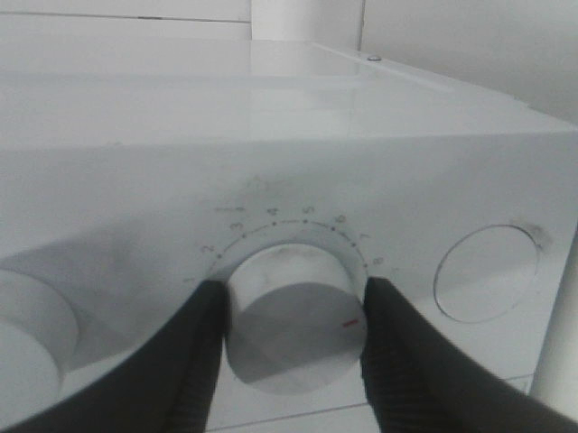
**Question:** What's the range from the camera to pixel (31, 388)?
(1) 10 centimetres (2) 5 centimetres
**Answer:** 1

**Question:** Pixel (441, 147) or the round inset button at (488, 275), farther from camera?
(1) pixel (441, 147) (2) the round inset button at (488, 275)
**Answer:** 2

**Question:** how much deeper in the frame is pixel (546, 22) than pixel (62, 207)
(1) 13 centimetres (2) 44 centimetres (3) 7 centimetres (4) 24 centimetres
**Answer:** 3

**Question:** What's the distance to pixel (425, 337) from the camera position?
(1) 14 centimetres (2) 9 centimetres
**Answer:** 2

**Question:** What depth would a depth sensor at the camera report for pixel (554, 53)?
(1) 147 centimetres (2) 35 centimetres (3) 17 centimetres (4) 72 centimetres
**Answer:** 3

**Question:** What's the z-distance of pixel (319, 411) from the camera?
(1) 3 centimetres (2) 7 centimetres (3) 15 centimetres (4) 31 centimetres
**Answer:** 3

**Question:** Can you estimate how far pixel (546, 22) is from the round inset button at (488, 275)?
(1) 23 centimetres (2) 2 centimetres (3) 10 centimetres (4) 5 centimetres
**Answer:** 3

